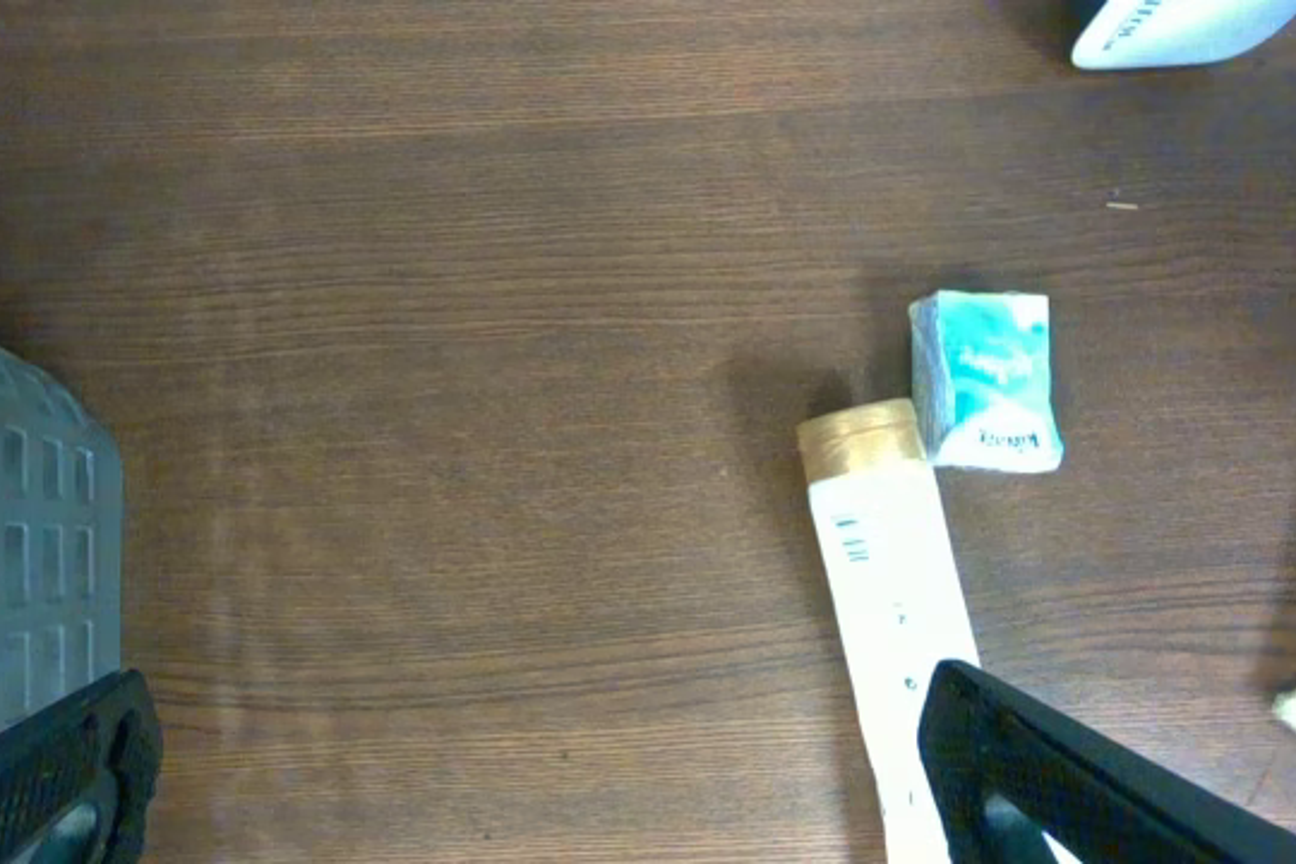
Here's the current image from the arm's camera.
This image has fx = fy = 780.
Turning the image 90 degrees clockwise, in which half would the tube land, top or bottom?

bottom

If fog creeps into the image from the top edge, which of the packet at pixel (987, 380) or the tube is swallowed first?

the packet

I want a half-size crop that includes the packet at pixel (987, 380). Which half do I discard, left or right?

left

